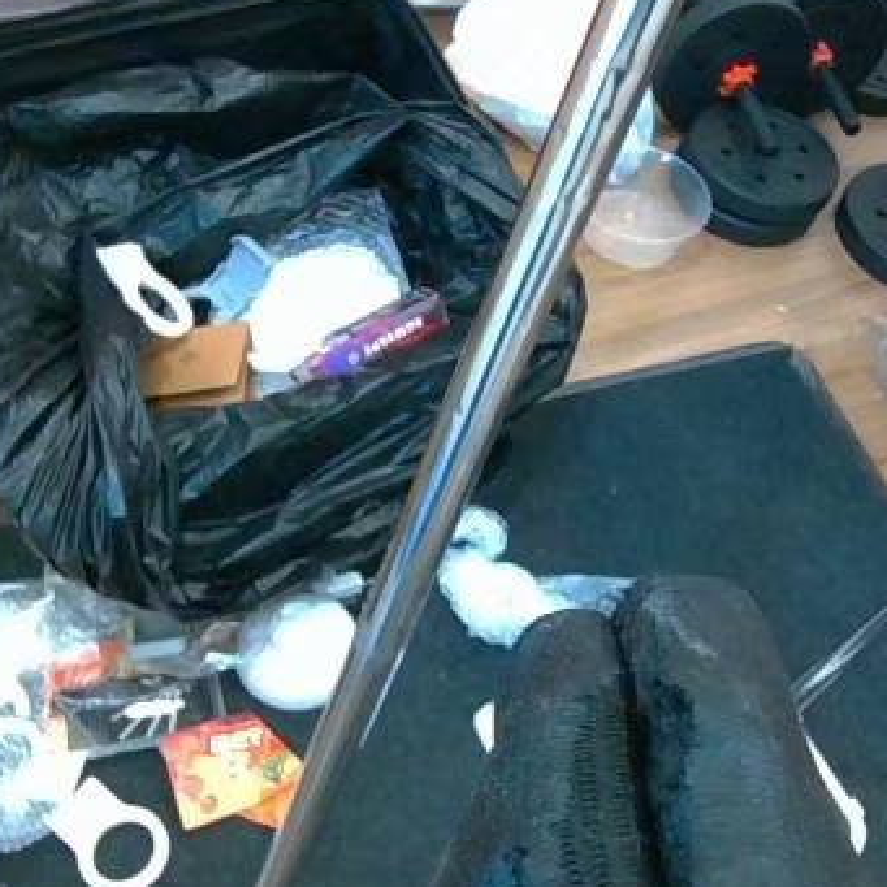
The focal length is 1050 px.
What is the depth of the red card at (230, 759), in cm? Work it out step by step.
Real span ~ 7.0 cm
Edge pixels: (230, 719), (230, 818)
Apparent span = 818 - 719 = 99 px
Depth = focal length * real span / apparent span = 1050 * 7.0 / 99 = 74.2 cm
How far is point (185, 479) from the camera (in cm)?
71.0
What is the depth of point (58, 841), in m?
0.707
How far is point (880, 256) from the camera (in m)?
1.214
